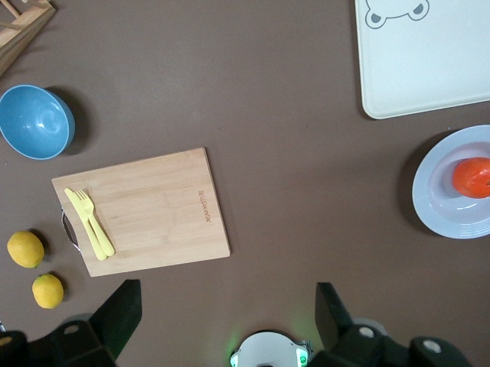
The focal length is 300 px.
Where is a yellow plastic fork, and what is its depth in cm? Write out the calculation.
Pixel: (86, 200)
Edge pixels: (80, 190), (112, 255)
Size in the image = √((112 - 80)² + (255 - 190)²) = 72 px
Actual size ≈ 15.5 cm
Depth = focal length · actual size / size in the image = 300 · 15.5 / 72 = 64.6 cm
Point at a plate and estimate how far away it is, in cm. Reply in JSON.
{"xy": [455, 215], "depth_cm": 58.2}
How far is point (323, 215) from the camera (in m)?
0.61
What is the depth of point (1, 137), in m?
0.60
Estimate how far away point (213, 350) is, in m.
0.73
